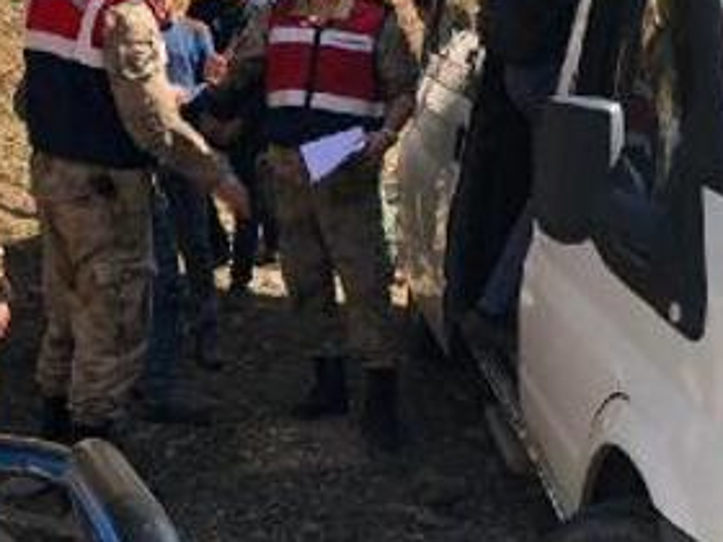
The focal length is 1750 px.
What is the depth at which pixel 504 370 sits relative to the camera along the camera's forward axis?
5074 mm

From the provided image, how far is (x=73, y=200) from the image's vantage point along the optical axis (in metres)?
5.51

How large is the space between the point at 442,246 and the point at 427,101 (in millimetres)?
825

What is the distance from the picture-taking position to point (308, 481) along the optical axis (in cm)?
571

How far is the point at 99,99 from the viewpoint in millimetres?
5405

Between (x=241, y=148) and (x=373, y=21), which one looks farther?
(x=241, y=148)

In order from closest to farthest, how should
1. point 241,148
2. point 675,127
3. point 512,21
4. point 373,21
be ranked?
point 675,127 → point 512,21 → point 373,21 → point 241,148

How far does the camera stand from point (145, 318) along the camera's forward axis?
565 cm

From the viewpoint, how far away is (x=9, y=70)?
1015cm

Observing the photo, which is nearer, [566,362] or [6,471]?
[6,471]

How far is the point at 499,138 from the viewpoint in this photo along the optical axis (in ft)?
17.2

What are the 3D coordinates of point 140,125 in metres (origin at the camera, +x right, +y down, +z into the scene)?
(-0.67, -0.44, 5.29)

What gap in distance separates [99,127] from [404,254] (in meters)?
1.72

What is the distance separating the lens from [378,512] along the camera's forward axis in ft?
17.9

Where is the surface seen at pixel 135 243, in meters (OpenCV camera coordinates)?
(-0.73, -0.09, 5.64)

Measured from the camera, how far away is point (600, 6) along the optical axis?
426cm

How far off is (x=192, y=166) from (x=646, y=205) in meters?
2.05

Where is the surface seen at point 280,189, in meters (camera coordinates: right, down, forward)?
(-0.28, -0.28, 6.05)

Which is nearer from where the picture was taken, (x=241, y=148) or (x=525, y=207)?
(x=525, y=207)

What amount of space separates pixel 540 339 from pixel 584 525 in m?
0.92

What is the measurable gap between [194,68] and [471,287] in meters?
2.32

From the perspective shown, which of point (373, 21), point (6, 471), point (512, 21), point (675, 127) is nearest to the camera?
point (6, 471)

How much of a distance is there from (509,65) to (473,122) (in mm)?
267
